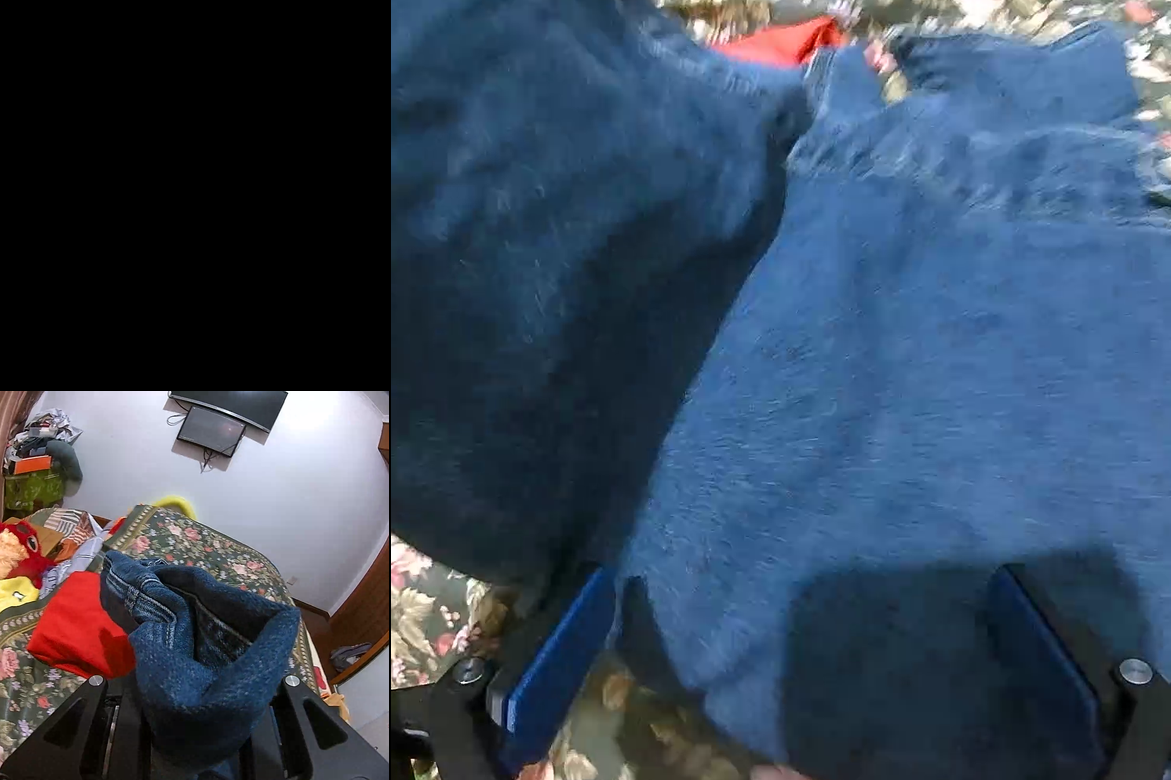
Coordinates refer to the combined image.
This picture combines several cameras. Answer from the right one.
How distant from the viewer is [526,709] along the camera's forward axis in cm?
5.9

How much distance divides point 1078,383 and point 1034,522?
0.038 meters

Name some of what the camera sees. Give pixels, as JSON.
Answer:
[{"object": "large blue denim garment", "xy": [1009, 330]}]

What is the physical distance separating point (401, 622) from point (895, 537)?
0.710ft

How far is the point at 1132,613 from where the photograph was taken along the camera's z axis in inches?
3.08

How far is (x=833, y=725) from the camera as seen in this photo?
0.090m

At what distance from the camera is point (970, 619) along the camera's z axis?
0.304 feet

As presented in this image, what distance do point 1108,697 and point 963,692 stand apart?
1.52 inches

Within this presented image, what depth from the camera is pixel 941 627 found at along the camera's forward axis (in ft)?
0.308

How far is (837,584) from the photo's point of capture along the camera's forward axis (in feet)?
0.350

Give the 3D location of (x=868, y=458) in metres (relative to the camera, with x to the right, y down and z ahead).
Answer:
(0.022, 0.017, 0.119)

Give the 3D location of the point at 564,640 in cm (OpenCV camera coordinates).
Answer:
(-4.2, 4.7, 7.7)

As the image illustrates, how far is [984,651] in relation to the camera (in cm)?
8.8

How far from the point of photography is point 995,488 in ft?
0.345

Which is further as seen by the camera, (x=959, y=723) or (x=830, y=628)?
(x=830, y=628)

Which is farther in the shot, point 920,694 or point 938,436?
point 938,436

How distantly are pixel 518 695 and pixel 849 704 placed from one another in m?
0.071

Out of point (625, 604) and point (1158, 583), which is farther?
point (625, 604)
